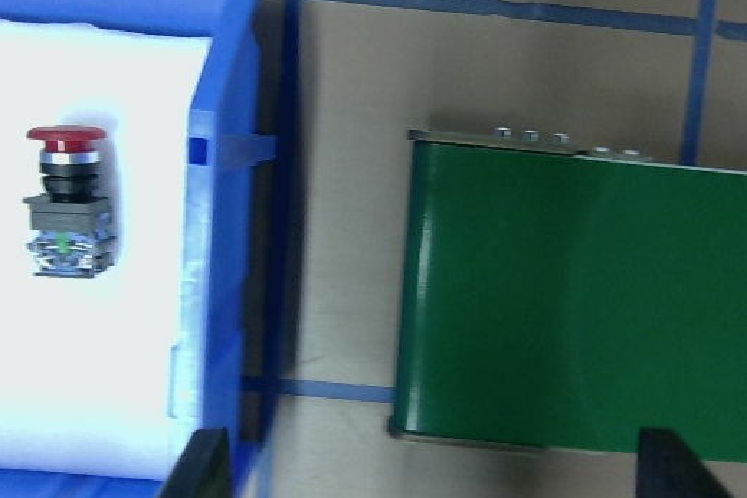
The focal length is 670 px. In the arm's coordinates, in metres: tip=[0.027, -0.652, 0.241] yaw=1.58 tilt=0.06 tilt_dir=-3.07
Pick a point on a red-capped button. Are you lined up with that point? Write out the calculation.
Red-capped button: at (62, 138)
Spot straight below the gripper: (417, 295)
Error right in the picture ≈ -0.175 m
Error up in the picture ≈ 0.084 m
Picture right, in the arm's axes = (cos(yaw), sin(yaw)) = (cos(1.58), sin(1.58)) = (-0.009, 1.000)
Picture up, in the arm's axes = (-sin(yaw), cos(yaw)) = (-1.000, -0.009)
Move = error right * picture right + error up * picture up = -0.175 * (-0.009, 1.000) + 0.084 * (-1.000, -0.009) = (-0.082, -0.176) m
Goal = tip + move = (0.027, -0.652) + (-0.082, -0.176) = (-0.055, -0.828) m
Length of the move = sqrt((-0.082)^2 + (-0.176)^2) = 0.194 m
Lined up (within 0.02 m)? 0.194 >= 0.02, so no
